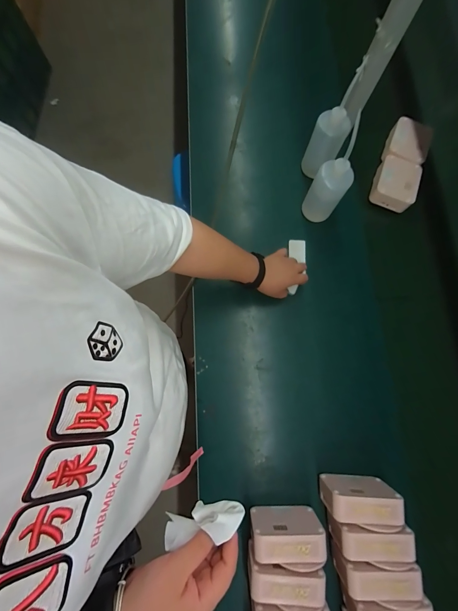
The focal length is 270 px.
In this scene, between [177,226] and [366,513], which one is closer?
[177,226]

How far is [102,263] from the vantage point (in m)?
0.237

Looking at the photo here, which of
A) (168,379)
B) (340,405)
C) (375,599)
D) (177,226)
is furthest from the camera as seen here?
(340,405)

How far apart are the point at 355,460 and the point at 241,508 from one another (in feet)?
1.224

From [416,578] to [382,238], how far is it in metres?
0.666

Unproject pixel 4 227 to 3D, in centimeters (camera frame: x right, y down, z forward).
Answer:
(-12.6, -4.3, 15.3)

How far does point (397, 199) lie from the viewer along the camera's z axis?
0.668 m

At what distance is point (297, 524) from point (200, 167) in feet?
4.094

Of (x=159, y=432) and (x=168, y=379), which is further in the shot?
(x=168, y=379)

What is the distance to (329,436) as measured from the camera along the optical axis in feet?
2.040

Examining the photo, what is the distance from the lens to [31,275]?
168 mm

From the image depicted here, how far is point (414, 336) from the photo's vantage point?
2.139 feet

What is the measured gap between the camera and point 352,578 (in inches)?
18.08

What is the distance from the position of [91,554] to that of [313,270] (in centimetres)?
66.2

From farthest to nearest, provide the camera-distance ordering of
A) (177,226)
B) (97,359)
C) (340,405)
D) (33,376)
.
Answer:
(340,405) → (177,226) → (97,359) → (33,376)

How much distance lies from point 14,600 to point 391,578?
0.563 meters

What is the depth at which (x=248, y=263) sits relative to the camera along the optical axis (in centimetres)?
51.5

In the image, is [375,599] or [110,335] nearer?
[110,335]

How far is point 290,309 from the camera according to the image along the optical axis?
73.3 cm

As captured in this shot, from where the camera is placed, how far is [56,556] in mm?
197

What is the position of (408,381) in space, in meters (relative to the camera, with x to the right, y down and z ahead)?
(0.417, 0.177, 0.634)

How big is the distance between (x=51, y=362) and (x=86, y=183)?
144 mm

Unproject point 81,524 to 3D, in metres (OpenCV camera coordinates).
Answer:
(-0.114, 0.170, 0.212)
